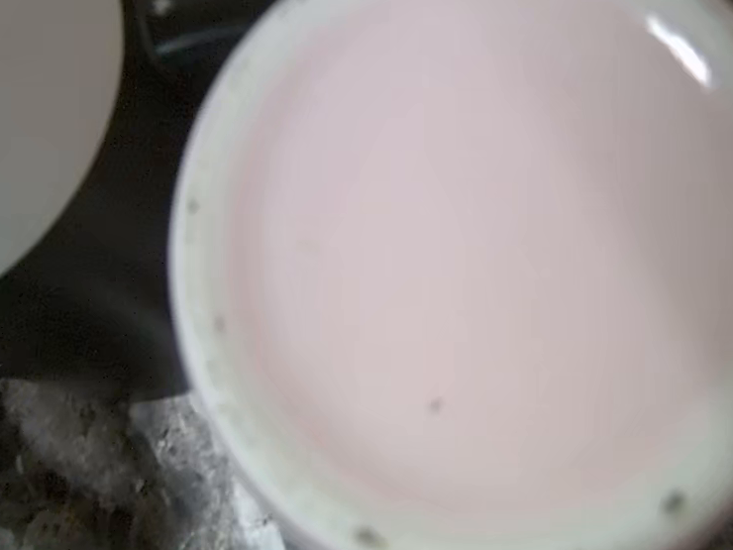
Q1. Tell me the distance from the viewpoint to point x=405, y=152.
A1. 6.5 cm

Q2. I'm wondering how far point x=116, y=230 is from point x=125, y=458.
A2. 7.8 cm

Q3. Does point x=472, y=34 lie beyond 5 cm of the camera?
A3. Yes

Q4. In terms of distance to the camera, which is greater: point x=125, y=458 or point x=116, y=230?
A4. Point x=125, y=458

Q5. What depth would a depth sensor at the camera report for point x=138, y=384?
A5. 15.6 cm

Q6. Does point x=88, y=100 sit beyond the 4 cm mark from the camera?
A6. Yes

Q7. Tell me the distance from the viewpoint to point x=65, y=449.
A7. 17.4 cm

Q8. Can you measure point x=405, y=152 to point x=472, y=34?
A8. 1.3 cm

